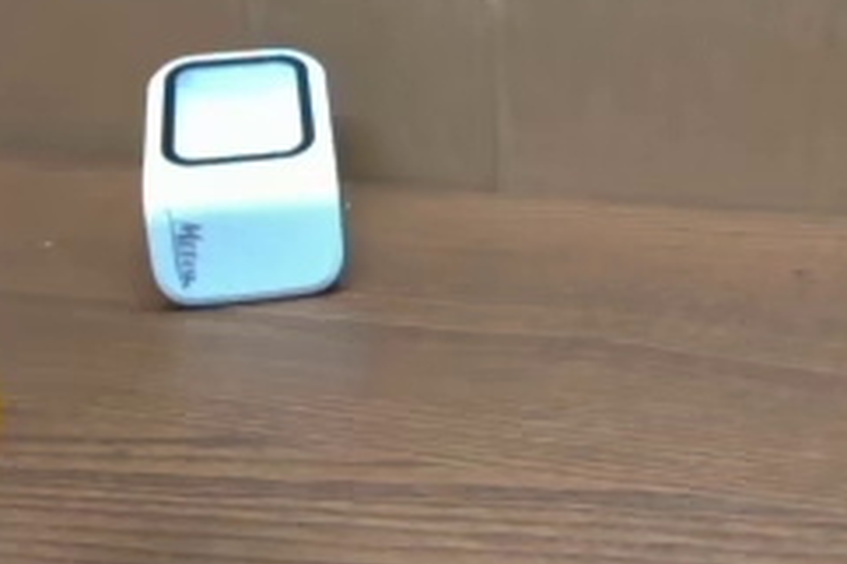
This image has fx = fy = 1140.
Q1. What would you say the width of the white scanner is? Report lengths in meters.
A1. 0.086

